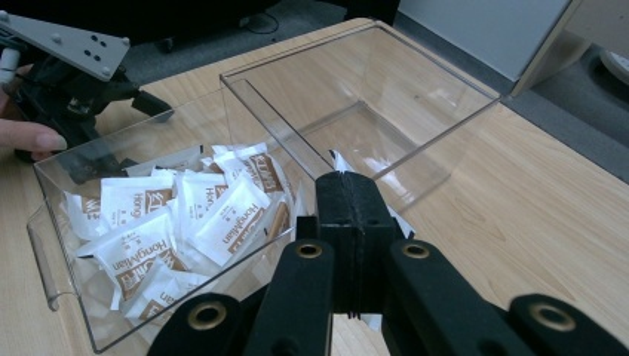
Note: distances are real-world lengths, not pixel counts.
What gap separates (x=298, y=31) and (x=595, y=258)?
1.629 meters

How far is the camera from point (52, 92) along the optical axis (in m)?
0.267

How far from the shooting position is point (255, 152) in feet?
0.976

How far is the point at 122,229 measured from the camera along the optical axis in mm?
217

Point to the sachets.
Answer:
[184, 215]

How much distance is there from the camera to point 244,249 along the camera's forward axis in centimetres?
21.6

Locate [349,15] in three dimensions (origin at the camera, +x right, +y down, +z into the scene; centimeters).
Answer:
(15.8, -72.6, 143.9)

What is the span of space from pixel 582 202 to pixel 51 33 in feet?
1.701

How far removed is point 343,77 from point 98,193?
274 millimetres

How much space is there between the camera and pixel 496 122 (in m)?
0.427

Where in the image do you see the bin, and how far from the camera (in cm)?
(245,125), 27.0 cm

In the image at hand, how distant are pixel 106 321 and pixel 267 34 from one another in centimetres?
165.1

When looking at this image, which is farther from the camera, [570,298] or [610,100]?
[610,100]

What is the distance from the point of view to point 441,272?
0.064m

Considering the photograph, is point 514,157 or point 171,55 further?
point 171,55

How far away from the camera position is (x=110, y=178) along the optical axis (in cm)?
24.7

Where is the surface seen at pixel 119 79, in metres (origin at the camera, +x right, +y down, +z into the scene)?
(-0.206, -0.104, 0.339)

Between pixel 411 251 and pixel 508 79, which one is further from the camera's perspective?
pixel 508 79

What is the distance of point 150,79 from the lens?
1366 mm
